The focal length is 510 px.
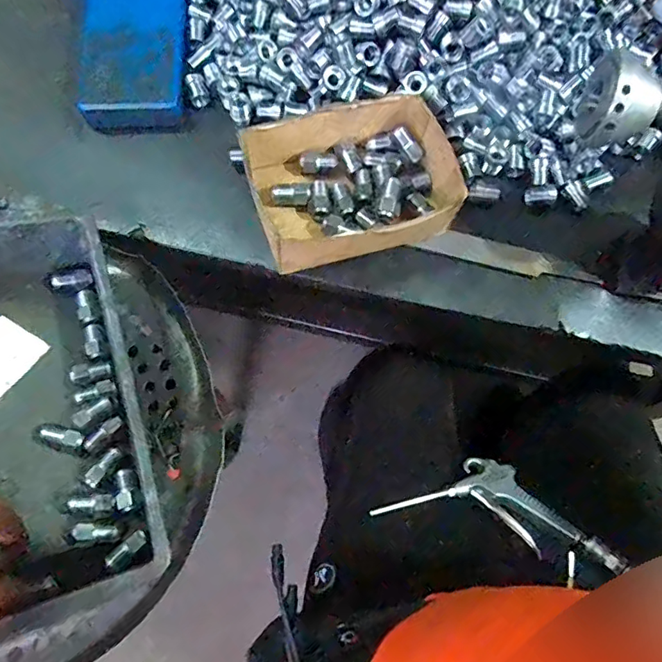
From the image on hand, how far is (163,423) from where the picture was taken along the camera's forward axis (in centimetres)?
43.7

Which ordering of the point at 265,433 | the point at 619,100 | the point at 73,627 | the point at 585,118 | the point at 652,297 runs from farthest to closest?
the point at 265,433 > the point at 652,297 > the point at 73,627 > the point at 585,118 > the point at 619,100

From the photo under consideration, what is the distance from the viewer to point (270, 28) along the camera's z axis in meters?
0.48

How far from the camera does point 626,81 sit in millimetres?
280

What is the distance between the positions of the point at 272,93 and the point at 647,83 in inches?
12.14

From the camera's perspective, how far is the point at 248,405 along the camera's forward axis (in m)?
0.98

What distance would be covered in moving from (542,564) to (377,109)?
0.45 m

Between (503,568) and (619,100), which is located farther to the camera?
(503,568)

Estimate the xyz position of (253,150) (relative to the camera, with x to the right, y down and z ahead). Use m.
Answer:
(-0.065, -0.152, 0.426)

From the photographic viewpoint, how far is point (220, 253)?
0.45m

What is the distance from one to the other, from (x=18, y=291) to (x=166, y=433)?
0.18m

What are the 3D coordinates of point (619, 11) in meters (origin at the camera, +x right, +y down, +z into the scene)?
(0.283, -0.314, 0.497)

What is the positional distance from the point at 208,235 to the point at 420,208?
0.19m

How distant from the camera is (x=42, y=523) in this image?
388mm

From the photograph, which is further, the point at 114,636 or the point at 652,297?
the point at 652,297

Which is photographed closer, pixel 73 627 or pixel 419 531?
pixel 73 627

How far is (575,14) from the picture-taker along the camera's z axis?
457 mm

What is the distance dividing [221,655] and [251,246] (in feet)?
2.61

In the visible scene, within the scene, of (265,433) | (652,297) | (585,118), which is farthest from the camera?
(265,433)

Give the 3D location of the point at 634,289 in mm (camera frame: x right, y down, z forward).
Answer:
(265, -36, 442)

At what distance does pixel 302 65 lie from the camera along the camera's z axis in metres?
0.47

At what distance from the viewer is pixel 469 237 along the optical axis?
0.45 metres

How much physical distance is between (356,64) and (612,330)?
32.7 cm
